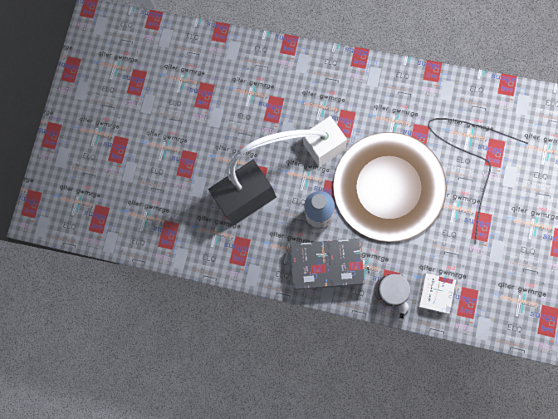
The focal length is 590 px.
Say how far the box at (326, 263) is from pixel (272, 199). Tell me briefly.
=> Around 21 cm, point to point.
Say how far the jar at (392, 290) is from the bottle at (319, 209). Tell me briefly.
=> Around 23 cm, point to point.
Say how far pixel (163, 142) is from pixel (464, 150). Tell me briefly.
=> Around 71 cm, point to point.
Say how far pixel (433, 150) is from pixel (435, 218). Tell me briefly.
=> Around 16 cm, point to point.
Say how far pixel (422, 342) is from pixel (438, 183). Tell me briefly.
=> Around 92 cm, point to point.
